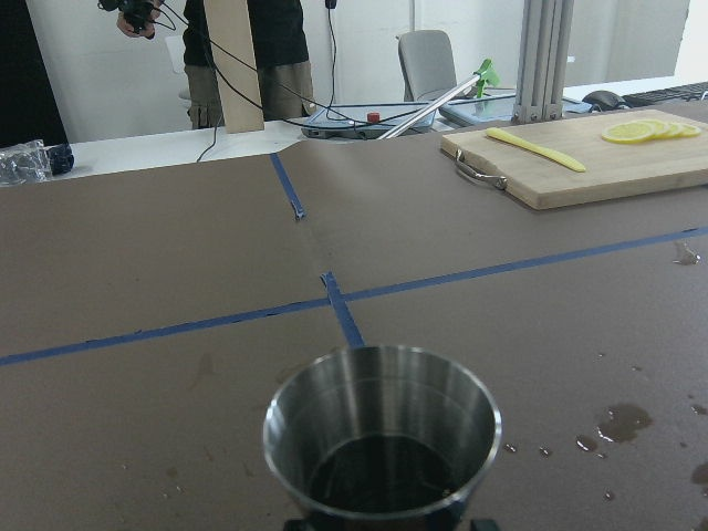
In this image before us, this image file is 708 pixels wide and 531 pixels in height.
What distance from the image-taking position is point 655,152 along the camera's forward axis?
564mm

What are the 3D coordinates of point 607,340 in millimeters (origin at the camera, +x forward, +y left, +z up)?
(310, -153, -43)

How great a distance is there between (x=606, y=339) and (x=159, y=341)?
11.06 inches

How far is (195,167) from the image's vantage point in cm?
67.5

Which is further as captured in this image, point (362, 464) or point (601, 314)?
point (601, 314)

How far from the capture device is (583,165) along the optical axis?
538mm

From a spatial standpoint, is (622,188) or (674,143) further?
(674,143)

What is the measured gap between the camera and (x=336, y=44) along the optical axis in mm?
2474

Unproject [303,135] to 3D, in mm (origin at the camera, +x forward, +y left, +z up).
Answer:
(1207, 119, 312)

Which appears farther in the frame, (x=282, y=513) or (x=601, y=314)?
(x=601, y=314)

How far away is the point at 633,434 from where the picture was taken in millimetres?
246

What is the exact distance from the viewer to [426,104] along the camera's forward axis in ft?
4.193

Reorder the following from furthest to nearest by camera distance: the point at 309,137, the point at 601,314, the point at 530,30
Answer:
the point at 309,137 → the point at 530,30 → the point at 601,314

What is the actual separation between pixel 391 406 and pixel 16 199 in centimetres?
59.3

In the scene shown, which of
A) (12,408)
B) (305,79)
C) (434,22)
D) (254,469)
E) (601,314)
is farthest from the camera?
(434,22)

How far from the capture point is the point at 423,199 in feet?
1.733

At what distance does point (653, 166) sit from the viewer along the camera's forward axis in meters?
0.522

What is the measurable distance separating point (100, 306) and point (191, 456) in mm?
180

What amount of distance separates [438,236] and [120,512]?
0.317 metres

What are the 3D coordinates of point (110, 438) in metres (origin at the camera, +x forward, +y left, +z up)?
(0.264, 0.126, -0.087)

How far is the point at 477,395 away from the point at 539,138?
52.3cm

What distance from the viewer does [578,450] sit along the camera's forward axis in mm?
240

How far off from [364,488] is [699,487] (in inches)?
5.77
